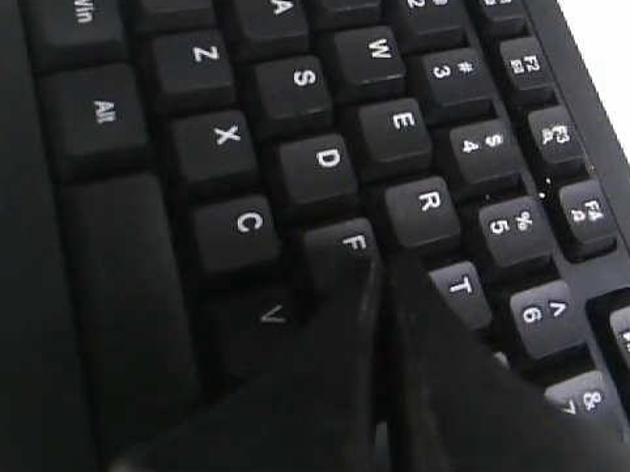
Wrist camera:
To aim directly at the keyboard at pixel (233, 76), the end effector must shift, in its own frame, up.
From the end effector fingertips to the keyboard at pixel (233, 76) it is 0.064 meters.
